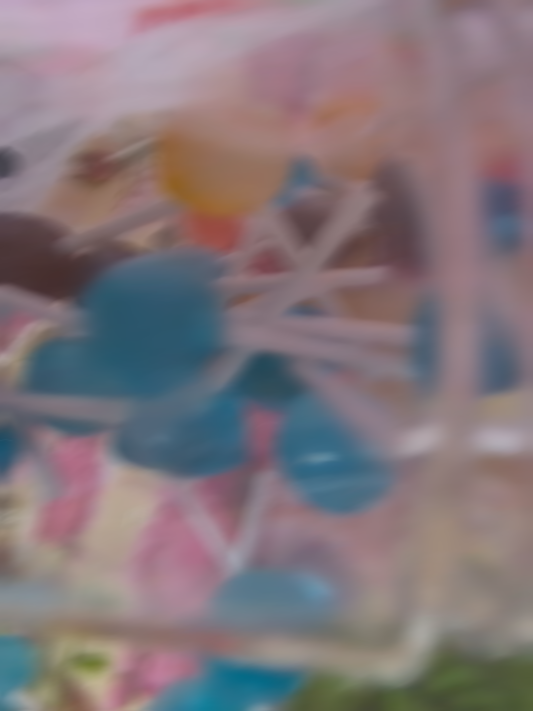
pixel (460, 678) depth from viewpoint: 7cm
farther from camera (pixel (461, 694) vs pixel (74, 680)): pixel (74, 680)
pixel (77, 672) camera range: 10cm
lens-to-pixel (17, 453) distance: 8cm
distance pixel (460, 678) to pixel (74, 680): 7cm
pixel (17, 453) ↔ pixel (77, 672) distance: 5cm
